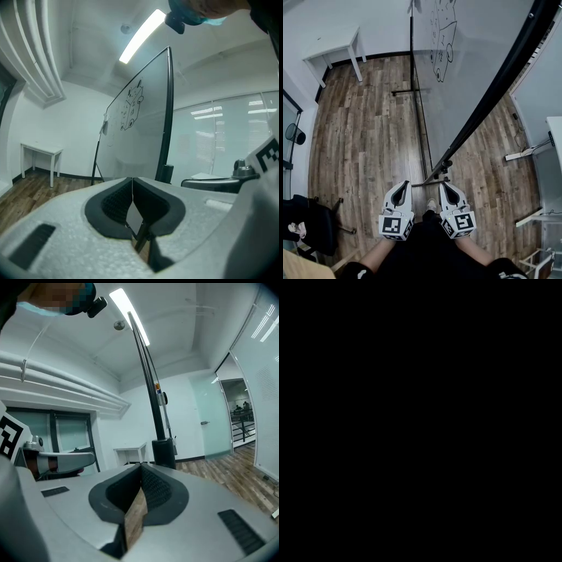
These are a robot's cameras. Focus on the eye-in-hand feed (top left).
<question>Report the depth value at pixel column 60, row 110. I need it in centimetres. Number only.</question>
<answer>149.6</answer>
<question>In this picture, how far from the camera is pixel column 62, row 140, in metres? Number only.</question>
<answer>1.568</answer>
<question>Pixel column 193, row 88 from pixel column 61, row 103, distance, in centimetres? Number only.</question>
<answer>360.8</answer>
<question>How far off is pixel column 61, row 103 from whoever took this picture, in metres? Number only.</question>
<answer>1.497</answer>
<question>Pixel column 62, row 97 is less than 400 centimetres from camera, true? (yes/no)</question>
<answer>yes</answer>
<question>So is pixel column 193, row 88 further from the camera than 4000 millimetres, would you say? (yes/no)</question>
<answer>no</answer>
